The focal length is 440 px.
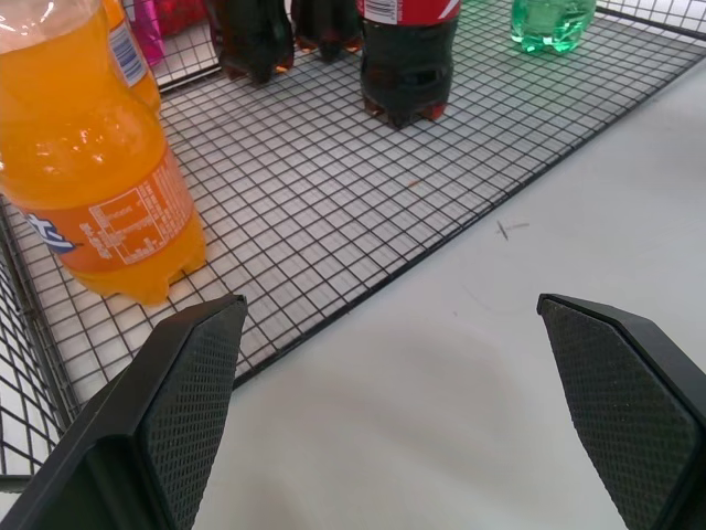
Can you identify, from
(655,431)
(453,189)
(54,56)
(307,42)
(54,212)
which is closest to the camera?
(655,431)

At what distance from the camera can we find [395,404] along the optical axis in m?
0.165

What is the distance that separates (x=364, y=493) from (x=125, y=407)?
0.349 feet

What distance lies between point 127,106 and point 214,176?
111 millimetres

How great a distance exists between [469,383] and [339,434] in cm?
5.3

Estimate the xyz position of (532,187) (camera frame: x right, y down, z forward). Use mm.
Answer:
(101, -45, 243)

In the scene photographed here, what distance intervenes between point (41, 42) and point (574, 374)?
17.5cm

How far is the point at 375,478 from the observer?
147 millimetres

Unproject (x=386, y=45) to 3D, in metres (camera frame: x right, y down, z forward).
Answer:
(0.020, -0.129, 0.253)

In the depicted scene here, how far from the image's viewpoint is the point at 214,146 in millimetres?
291

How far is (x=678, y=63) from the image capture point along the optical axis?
0.322 meters

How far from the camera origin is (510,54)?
0.352 metres

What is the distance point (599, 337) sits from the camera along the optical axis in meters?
0.081

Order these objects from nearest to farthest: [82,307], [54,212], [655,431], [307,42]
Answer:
[655,431]
[54,212]
[82,307]
[307,42]

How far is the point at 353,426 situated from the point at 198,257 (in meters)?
0.110

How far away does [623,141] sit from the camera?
0.868ft

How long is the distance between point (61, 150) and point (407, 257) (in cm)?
14.9

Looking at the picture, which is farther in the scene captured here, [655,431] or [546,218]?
[546,218]

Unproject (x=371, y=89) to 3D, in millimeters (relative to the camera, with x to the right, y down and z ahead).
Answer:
(13, -114, 279)

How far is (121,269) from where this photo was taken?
0.193 m

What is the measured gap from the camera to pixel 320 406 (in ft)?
0.545

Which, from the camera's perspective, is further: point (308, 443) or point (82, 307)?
point (82, 307)

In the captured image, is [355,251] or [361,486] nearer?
[361,486]
